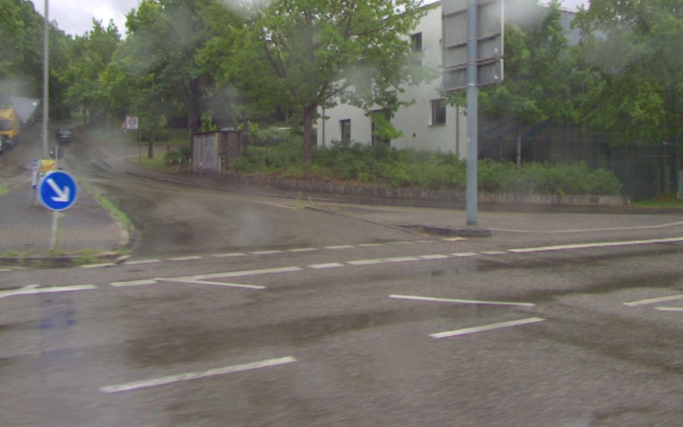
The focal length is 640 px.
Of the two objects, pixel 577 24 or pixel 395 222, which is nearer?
pixel 395 222

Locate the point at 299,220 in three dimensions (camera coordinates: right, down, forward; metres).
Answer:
(-1.00, 0.15, 14.90)

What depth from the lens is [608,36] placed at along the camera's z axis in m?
28.2

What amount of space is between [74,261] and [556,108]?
77.7 ft

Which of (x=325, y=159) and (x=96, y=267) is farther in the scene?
(x=325, y=159)

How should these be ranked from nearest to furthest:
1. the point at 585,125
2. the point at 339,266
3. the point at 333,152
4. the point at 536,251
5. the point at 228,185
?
the point at 339,266 → the point at 536,251 → the point at 228,185 → the point at 333,152 → the point at 585,125

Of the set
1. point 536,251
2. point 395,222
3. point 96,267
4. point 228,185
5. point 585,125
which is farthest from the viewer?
point 585,125

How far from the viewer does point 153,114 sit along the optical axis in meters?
48.3

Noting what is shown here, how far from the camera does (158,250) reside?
10.0 m

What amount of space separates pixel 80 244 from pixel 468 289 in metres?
5.92

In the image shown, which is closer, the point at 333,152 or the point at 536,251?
the point at 536,251

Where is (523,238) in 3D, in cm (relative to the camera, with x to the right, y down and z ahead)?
(339, 42, 1258)

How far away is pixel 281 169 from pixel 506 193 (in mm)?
10400

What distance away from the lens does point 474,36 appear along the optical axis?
47.3ft

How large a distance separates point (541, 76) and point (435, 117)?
27.1 ft

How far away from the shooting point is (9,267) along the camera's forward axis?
9198mm

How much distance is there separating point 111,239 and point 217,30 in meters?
22.6

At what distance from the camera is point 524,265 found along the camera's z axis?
9.57 metres

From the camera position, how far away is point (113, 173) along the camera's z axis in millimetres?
9828

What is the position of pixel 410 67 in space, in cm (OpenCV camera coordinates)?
(320, -657, 3011)

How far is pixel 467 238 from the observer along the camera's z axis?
12.3 m

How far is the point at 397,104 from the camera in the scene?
3703 cm

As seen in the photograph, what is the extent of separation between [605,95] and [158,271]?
93.4ft
